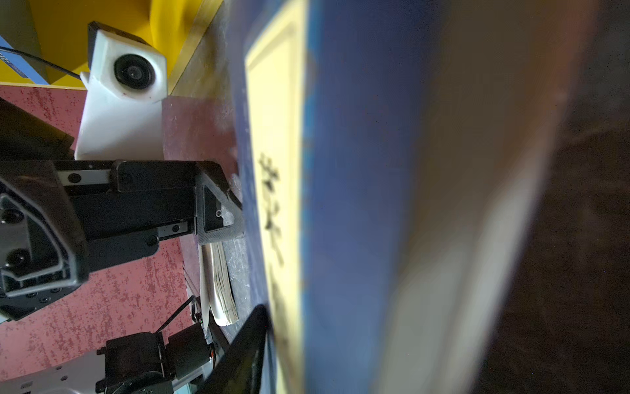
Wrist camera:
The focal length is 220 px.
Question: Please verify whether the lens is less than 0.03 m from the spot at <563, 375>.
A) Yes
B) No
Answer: B) No

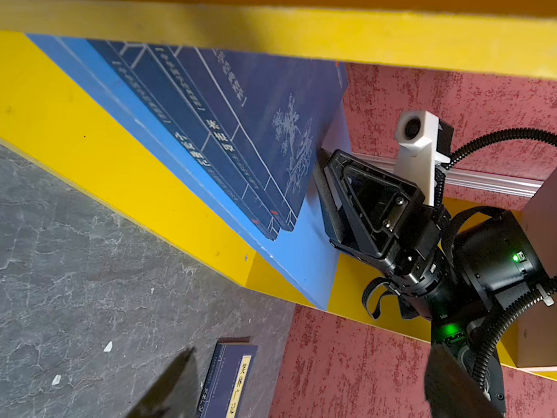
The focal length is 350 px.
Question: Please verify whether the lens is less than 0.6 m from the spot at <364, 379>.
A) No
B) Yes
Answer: A) No

